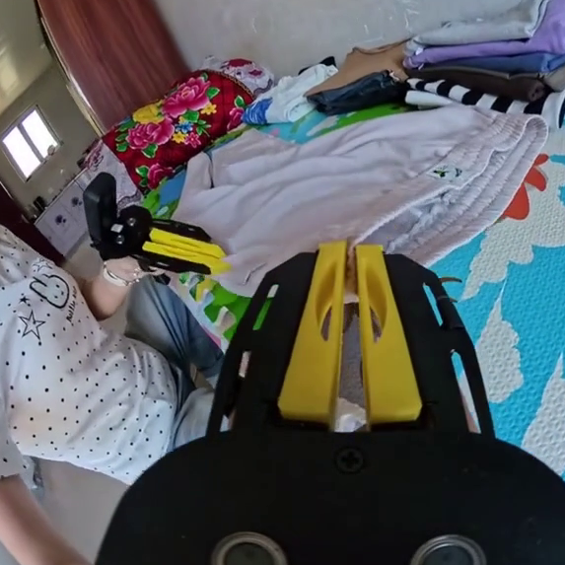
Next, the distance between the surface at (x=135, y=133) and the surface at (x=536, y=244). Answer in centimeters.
129.4 centimeters

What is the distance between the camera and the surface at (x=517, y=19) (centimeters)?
19.8 centimeters

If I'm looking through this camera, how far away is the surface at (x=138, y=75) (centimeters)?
121.5 centimeters

